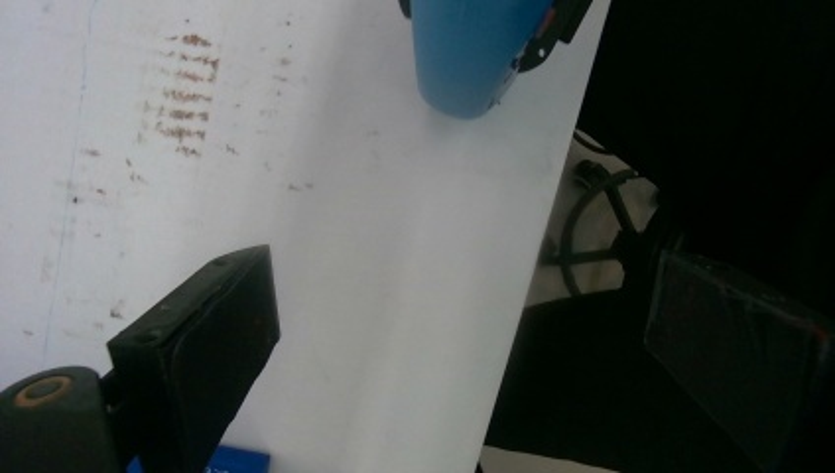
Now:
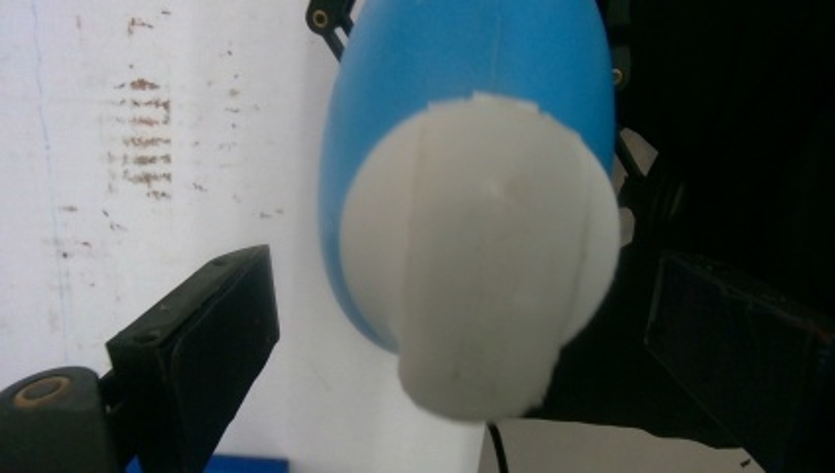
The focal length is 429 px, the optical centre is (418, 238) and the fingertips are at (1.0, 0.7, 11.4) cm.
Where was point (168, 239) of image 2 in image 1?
[189, 198]
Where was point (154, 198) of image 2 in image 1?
[183, 154]
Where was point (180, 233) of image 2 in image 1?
[202, 193]
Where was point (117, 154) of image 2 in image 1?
[154, 104]
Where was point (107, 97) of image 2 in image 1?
[156, 47]
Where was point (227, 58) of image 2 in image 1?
[285, 27]
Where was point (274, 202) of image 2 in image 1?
[306, 174]
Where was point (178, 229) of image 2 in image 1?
[201, 189]
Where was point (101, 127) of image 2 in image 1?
[144, 75]
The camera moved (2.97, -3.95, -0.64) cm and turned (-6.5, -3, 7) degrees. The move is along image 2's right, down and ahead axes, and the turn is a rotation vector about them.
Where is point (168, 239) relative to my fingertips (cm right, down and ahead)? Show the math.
Same point in image 1: (189, 198)
Lens distortion: small
Without the rotation = (189, 198) rotated by (6.5, 3, -7) degrees = (208, 177)
Parallax in y = 177 − 239 = -62 px
Pixels from centre = 177 − 238 = -61 px
Depth = (focal length × move down − pixels from centre × move ahead) ÷ parallax = (429 × (-3.95) − (-61) × (-0.64)) ÷ (-62) = (-1694.55 − 39.04) ÷ (-62) = -1733.59 ÷ (-62) = 28.0 cm
Right of the camera = (x − centre x) × depth ÷ focal length = (168 − 418) × 28.0 ÷ 429 = -16.3 cm
Down from the camera = (y − centre y) × depth ÷ focal length = (239 − 238) × 28.0 ÷ 429 = 0.1 cm
From the fingertips = (right, down, depth) − fingertips = (-16.3, 0.1, 28.0) − (1.0, 0.7, 11.4) = (-17.3, -0.6, 16.6) cm
Is that point where the fingertips would close? no
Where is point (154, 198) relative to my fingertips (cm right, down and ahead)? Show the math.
Same point in image 1: (183, 154)
Lens distortion: small
Without the rotation = (183, 154) rotated by (6.5, 3, -7) degrees = (195, 134)
Parallax in y = 134 − 198 = -64 px
Pixels from centre = 134 − 238 = -104 px
Depth = (focal length × move down − pixels from centre × move ahead) ÷ parallax = (429 × (-3.95) − (-104) × (-0.64)) ÷ (-64) = (-1694.55 − 66.56) ÷ (-64) = -1761.11 ÷ (-64) = 27.5 cm
Right of the camera = (x − centre x) × depth ÷ focal length = (154 − 418) × 27.5 ÷ 429 = -16.9 cm
Down from the camera = (y − centre y) × depth ÷ focal length = (198 − 238) × 27.5 ÷ 429 = -2.6 cm
From the fingertips = (right, down, depth) − fingertips = (-16.9, -2.6, 27.5) − (1.0, 0.7, 11.4) = (-17.9, -3.3, 16.1) cm
Is that point where the fingertips would close? no
